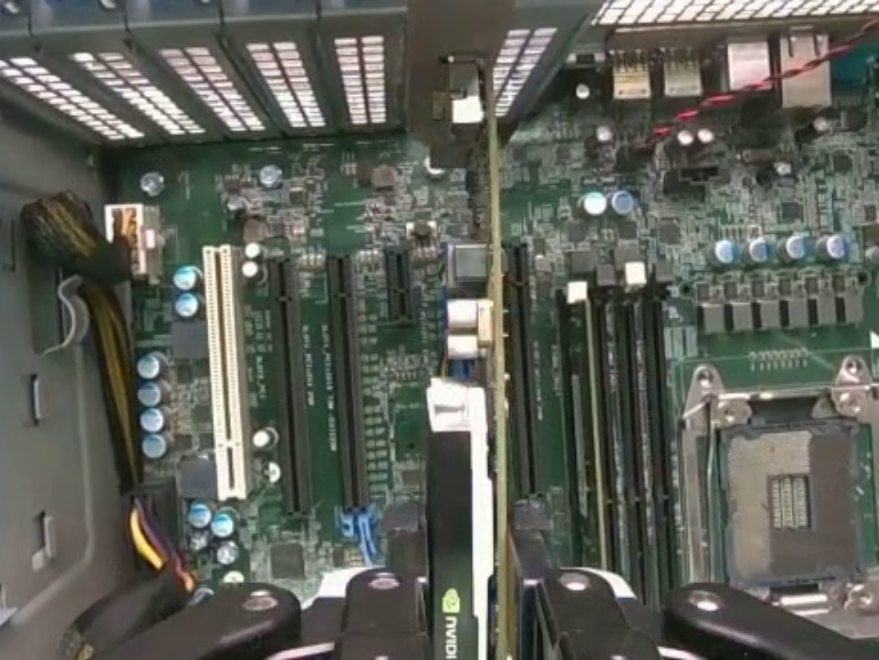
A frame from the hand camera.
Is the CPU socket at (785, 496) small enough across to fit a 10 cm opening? yep
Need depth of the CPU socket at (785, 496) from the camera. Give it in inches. 10.6 in or so.
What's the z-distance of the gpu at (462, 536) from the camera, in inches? Its depth is about 5.2 in.
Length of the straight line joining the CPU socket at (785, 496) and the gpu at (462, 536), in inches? Best guess: 7.4 in.
